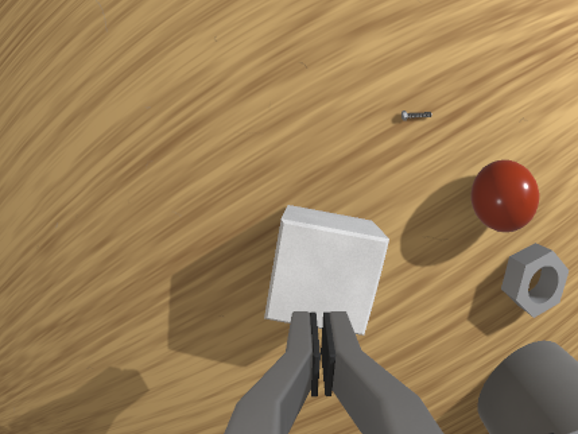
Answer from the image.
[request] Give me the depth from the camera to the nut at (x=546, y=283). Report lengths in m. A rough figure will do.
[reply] Maybe 0.18 m.
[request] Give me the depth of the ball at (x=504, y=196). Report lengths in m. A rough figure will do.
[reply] Maybe 0.15 m.
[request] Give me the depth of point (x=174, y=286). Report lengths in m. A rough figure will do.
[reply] Maybe 0.21 m.
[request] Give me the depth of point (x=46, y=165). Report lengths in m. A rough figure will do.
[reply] Maybe 0.20 m.
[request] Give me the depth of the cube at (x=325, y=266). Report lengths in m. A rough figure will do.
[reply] Maybe 0.15 m.
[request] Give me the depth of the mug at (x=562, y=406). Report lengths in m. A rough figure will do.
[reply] Maybe 0.14 m.
